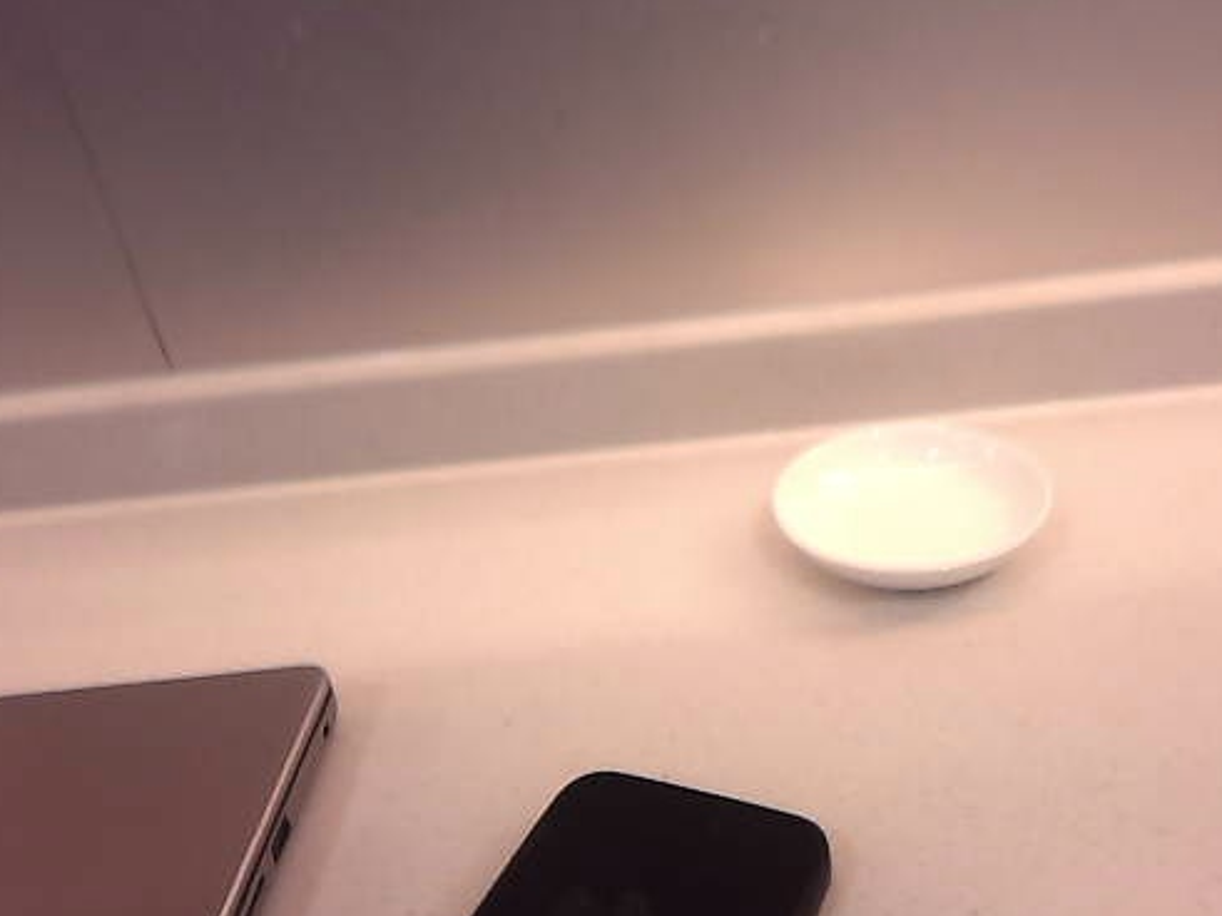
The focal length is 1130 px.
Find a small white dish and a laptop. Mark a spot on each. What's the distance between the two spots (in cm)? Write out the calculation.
Small white dish: pixel (917, 506), depth ≈ 44.2 cm
Laptop: pixel (98, 832), depth ≈ 31.7 cm
Gap in the image plane ≈ 26.7 cm
Depth gap = 44.2 − 31.7 = 12.5 cm
Straight-line distance = √(gap in the image plane² + depth gap²) = √(26.7² + 12.5²) = 29.5 cm
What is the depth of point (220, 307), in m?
0.495
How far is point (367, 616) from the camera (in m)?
0.431
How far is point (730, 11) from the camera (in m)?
0.435
